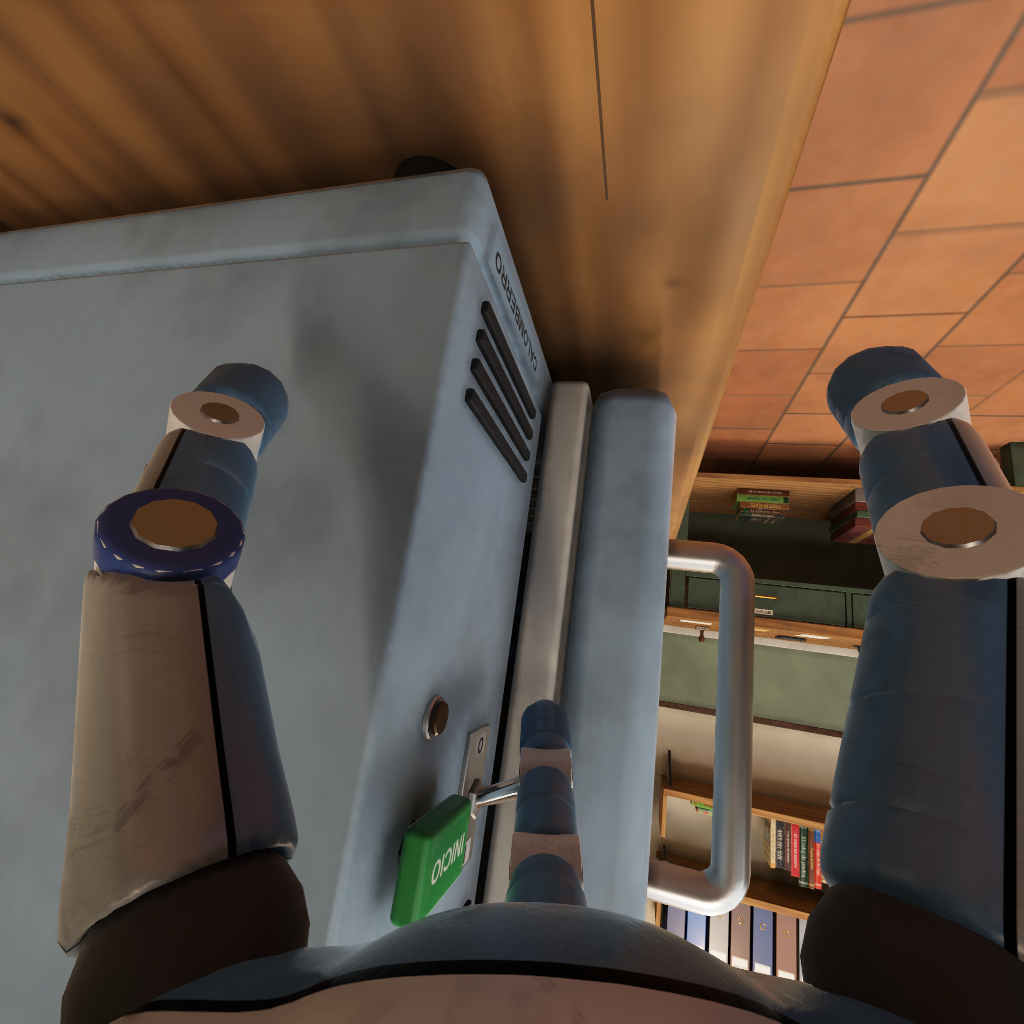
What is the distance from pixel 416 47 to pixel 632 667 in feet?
0.764

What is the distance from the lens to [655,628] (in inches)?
8.58

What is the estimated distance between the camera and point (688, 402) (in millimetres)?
314

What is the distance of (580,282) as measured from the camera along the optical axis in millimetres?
224

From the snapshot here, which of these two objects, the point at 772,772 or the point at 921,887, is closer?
the point at 921,887

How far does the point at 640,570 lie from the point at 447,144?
0.608ft

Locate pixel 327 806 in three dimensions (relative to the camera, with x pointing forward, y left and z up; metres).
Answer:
(0.112, 0.043, -0.069)

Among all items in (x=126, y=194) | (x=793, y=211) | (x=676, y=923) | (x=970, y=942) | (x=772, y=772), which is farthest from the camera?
(x=772, y=772)

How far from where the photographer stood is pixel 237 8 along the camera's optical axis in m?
0.138

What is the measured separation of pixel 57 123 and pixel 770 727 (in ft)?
9.503

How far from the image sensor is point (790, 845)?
2.035 meters

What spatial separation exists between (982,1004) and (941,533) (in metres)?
0.048

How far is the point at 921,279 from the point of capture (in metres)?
1.227

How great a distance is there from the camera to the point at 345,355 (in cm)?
14.9

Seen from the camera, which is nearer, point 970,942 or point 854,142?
point 970,942

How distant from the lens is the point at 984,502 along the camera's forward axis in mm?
63

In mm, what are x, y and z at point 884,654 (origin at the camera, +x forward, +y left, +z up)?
(56, -44, -17)

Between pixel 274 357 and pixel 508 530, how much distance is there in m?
0.112

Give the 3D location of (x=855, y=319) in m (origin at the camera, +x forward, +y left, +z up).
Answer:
(1.395, -1.003, 0.562)

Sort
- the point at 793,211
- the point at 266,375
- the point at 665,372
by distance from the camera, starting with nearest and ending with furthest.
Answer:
the point at 266,375 < the point at 665,372 < the point at 793,211

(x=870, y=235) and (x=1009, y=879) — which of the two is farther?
(x=870, y=235)

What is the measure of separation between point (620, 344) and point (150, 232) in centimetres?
21.9

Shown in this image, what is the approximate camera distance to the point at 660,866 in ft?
0.702
